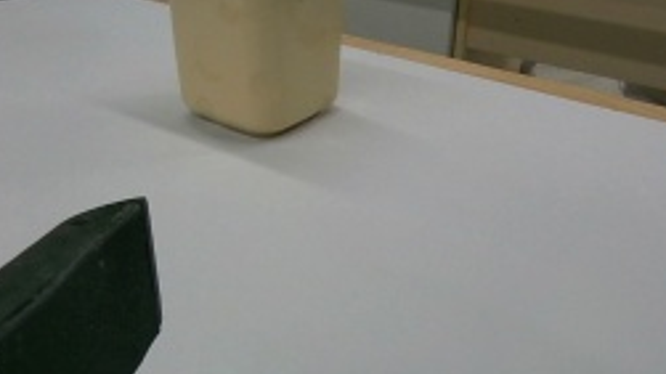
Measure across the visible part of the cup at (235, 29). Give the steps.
Physical size ≈ 9.7 cm
Edges: (173, 29), (340, 29)
Size in pixels = 340 − 173 = 167 px
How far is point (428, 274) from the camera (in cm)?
24.2
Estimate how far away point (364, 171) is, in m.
0.318
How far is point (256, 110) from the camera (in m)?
0.331
